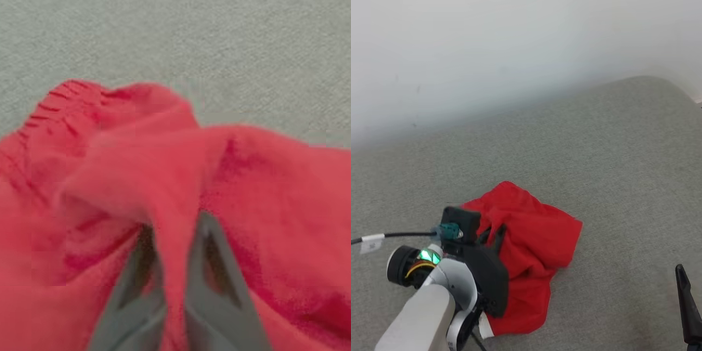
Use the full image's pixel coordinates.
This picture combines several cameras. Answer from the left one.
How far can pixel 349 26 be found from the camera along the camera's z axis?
13.63 inches

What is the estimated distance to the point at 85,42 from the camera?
301 millimetres

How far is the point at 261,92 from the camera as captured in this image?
0.950 ft

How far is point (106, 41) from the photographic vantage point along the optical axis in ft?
0.998

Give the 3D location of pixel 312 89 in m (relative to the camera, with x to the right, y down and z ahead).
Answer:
(0.076, -0.047, 0.297)

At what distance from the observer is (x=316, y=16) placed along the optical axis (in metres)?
0.348

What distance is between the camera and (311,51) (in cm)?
32.2

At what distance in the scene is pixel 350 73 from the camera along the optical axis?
313 mm

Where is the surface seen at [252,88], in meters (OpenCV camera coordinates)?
(0.042, -0.047, 0.291)

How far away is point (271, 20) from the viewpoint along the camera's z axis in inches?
13.26

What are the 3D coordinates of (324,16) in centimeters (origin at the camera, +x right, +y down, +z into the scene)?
(9.7, -10.2, 34.9)

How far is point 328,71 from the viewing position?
1.017ft
